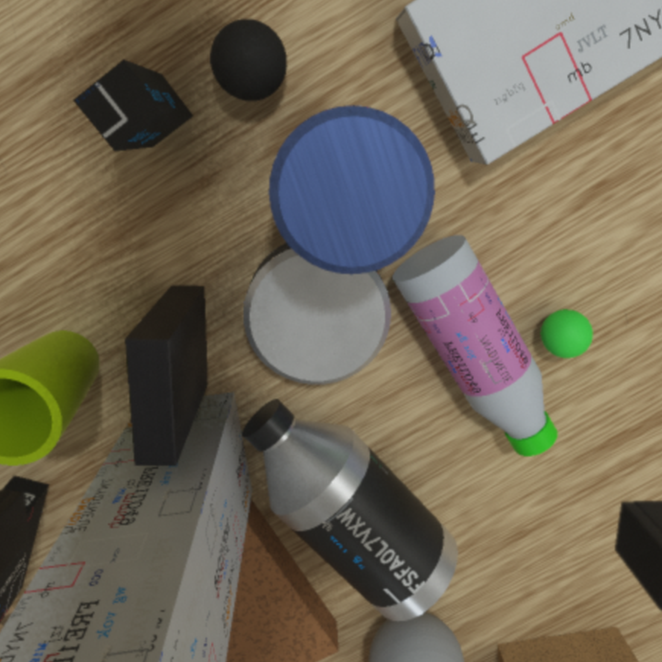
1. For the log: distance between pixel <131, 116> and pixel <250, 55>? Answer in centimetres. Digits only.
6.7
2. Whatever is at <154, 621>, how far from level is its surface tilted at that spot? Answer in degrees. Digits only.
90
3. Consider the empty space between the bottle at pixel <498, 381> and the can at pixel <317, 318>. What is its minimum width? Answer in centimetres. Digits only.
0.6
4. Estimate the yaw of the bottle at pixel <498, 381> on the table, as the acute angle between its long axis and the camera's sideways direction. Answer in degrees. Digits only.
58
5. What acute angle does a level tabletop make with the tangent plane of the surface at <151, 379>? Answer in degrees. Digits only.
0
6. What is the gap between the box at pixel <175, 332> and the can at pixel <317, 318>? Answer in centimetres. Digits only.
2.6
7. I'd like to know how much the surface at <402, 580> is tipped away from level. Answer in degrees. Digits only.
6
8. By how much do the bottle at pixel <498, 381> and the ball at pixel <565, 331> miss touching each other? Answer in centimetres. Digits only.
1.2
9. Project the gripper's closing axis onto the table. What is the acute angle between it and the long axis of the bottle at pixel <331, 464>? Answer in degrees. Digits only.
48
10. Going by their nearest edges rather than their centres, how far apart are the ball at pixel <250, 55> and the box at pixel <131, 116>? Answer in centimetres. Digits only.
2.4
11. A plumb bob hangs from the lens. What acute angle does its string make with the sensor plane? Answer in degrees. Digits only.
71
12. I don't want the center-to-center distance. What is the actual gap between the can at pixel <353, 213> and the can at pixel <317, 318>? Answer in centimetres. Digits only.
0.5
